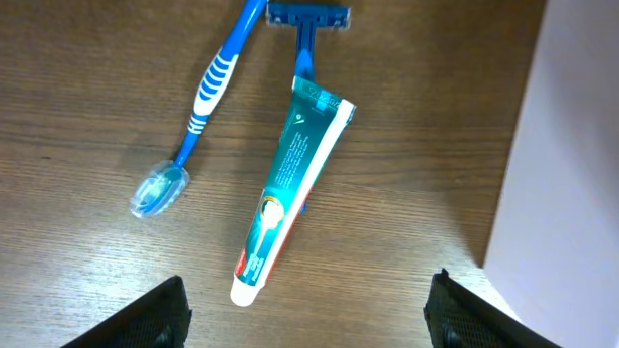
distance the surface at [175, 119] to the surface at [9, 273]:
17.4 cm
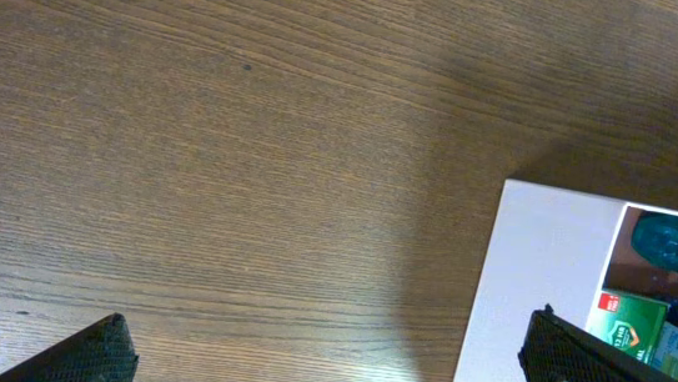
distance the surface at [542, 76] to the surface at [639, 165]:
10.5 cm
